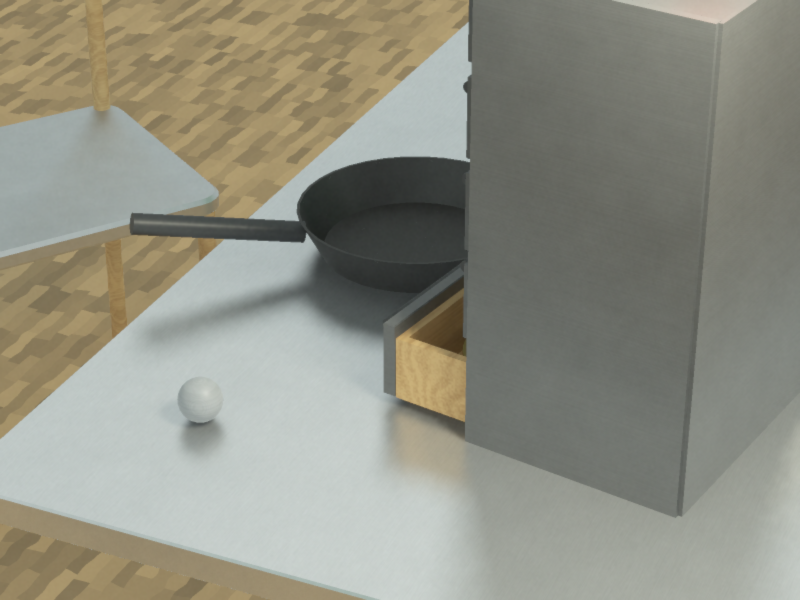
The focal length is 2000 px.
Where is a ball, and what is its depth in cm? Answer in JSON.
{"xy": [200, 399], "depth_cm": 171.6}
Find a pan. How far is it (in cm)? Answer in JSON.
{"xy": [360, 222], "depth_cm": 206.5}
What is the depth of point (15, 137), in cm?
321.2
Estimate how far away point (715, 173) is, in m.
1.475
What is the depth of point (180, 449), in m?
1.704
